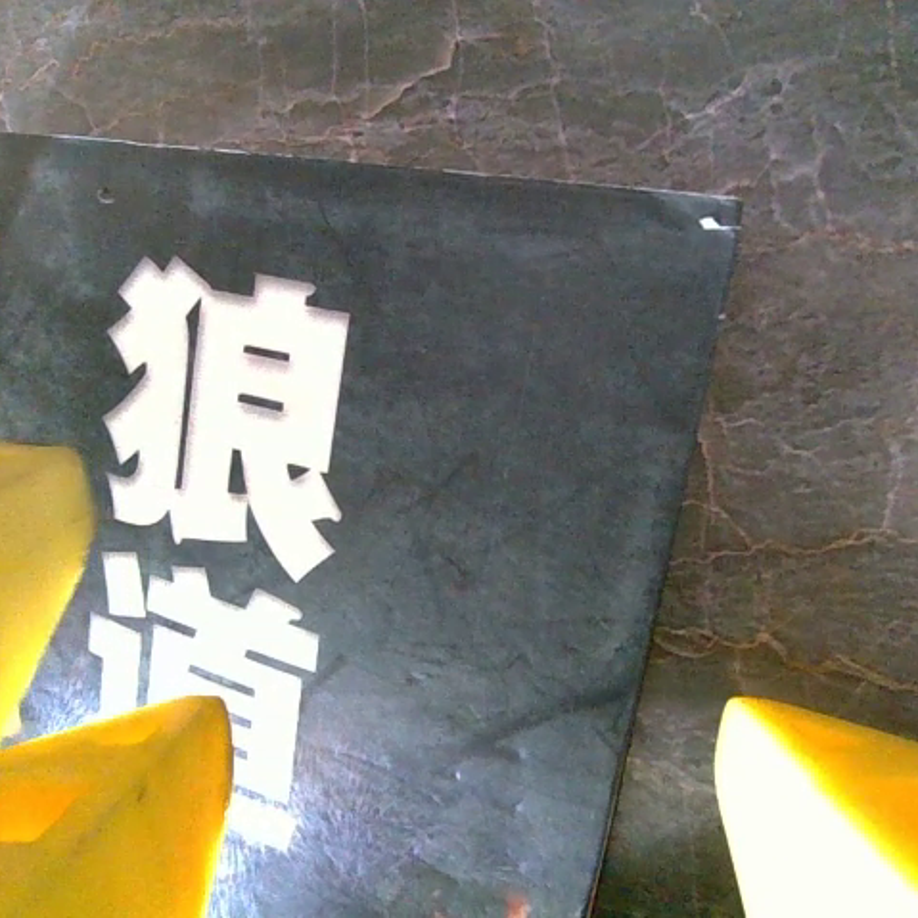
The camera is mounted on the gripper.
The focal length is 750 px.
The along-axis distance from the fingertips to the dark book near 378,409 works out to 3.1 centimetres.
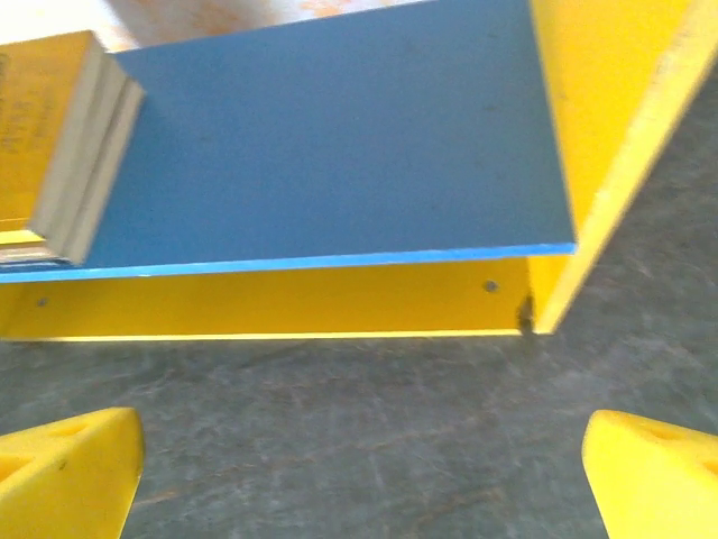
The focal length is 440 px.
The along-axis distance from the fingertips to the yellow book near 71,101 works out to 20.8 centimetres.
